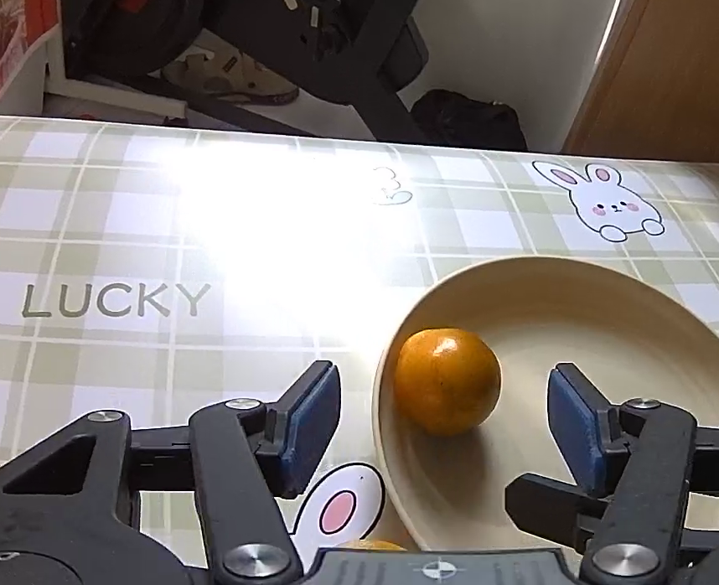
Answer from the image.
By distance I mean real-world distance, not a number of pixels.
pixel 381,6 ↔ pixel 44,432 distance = 31.8 in
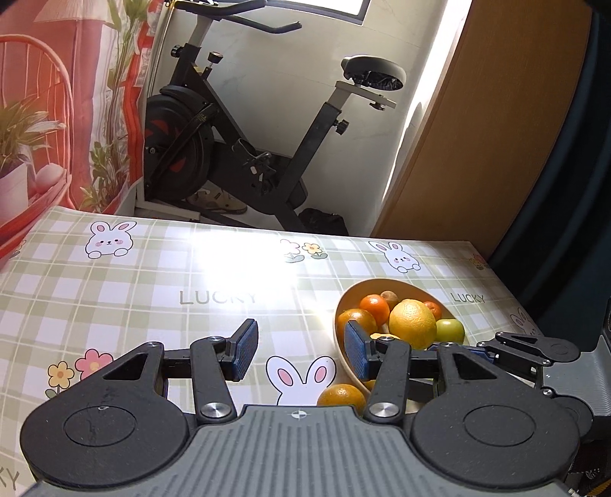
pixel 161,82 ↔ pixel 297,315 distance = 51.4 in
